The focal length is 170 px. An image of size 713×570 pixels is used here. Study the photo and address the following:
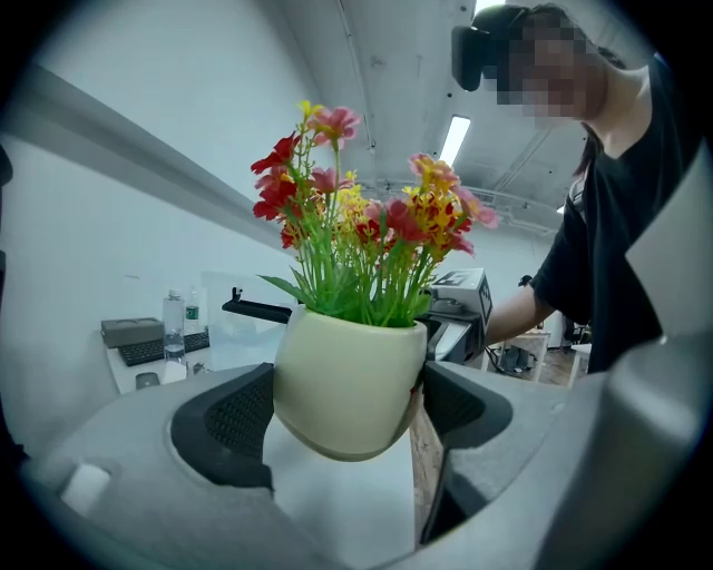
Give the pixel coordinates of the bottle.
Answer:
(173,326)

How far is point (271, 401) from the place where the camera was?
0.310 ft

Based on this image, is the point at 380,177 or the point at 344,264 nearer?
the point at 344,264

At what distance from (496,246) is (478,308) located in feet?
13.517

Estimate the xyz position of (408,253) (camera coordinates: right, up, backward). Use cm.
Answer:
(3.5, 1.8, -10.1)

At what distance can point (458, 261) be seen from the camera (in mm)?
3106

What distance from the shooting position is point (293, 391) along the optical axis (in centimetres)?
9.1

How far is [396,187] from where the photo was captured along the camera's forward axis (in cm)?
292.5

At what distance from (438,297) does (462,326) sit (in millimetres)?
67

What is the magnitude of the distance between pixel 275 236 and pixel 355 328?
57.31 inches

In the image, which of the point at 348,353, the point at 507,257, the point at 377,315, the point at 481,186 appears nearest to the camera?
the point at 348,353

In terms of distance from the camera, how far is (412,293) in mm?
105

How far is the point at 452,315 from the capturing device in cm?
17.7

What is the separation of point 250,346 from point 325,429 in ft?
1.073

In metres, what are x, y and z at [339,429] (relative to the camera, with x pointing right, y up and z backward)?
(-0.007, -0.087, -0.080)

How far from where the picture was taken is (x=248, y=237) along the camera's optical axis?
104.1 cm

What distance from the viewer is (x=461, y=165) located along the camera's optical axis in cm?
210.1

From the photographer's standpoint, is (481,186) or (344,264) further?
(481,186)
